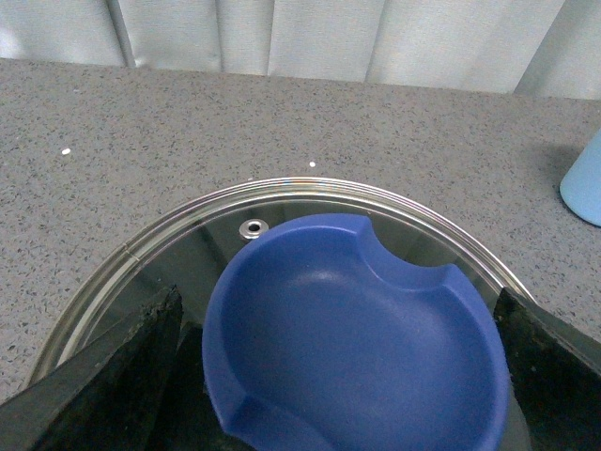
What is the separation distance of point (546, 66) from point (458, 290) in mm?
440

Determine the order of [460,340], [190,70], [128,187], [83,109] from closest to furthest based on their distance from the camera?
1. [460,340]
2. [128,187]
3. [83,109]
4. [190,70]

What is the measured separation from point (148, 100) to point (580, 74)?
1.444 ft

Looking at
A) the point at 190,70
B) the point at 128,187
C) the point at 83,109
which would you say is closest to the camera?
the point at 128,187

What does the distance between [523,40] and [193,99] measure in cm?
31.5

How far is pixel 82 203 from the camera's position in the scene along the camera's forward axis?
0.249 metres

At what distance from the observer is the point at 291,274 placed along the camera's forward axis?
0.085 meters

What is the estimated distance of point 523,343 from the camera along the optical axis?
87 millimetres

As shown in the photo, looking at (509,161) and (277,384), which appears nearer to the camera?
(277,384)

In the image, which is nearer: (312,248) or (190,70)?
(312,248)

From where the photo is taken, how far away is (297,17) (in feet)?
1.040

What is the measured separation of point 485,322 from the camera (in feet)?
0.240

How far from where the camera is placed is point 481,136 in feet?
1.131

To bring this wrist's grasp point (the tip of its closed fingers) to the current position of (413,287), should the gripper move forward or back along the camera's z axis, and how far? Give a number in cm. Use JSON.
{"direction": "back", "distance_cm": 2.0}

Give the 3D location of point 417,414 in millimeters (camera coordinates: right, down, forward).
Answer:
(23, 36, 73)

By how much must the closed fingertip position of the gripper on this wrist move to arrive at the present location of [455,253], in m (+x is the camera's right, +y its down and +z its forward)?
(0.053, -0.010, 0.051)

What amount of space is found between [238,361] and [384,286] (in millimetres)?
35

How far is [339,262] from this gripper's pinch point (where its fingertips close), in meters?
0.020

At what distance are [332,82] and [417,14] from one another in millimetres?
94

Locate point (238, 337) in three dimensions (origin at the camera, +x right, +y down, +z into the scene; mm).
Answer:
(-13, 22, 77)

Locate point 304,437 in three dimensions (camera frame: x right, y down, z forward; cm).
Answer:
(0.1, 4.0, 7.2)

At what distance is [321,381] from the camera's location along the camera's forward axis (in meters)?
0.077

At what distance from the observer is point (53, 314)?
20.2 cm

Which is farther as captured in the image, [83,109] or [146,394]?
[83,109]

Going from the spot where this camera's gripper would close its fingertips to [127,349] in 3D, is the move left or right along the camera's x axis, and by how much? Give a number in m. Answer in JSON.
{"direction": "left", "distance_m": 0.044}

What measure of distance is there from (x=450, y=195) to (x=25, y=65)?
15.19 inches

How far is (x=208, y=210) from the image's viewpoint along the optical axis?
0.153 metres
